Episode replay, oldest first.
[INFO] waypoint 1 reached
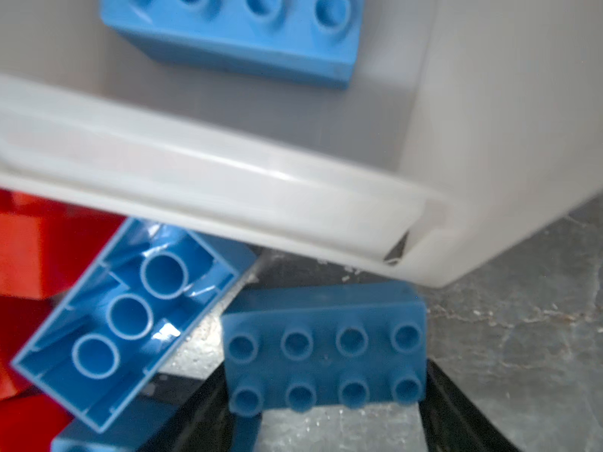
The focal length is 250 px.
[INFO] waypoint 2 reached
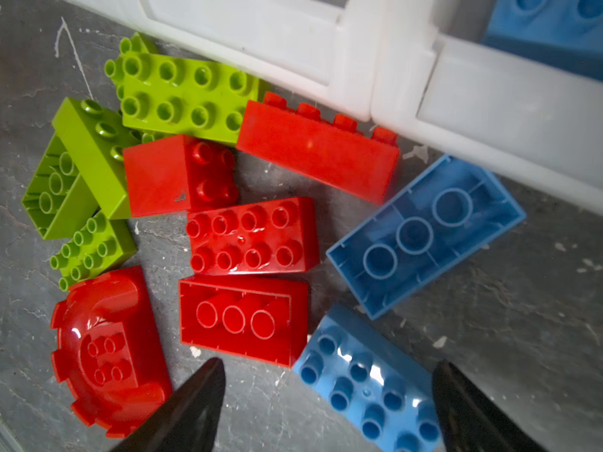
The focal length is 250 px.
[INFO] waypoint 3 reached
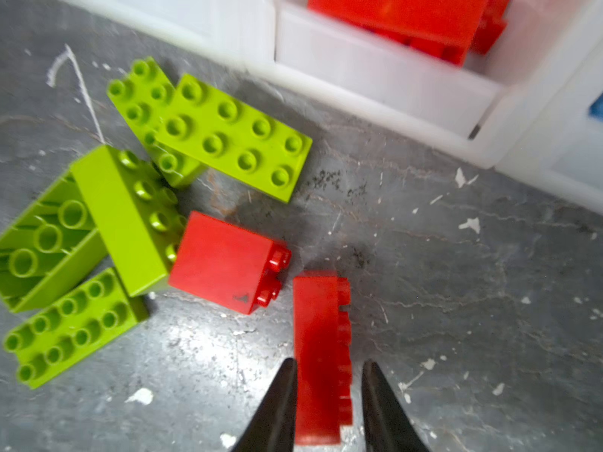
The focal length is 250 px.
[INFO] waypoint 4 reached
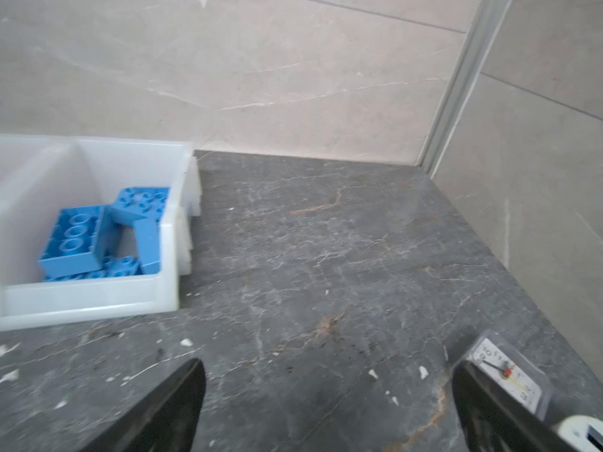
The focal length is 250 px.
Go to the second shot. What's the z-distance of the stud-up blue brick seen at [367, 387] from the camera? That's 0.107 m.
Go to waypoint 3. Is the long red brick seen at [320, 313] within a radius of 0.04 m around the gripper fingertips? yes
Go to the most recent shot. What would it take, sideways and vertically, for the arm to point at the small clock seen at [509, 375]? Roughly 0.152 m to the right and 0.115 m down.
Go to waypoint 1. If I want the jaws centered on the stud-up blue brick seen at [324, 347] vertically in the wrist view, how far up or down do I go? You need 0.023 m up.
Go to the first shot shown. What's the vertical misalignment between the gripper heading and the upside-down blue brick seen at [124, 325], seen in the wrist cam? Just 0.030 m up.
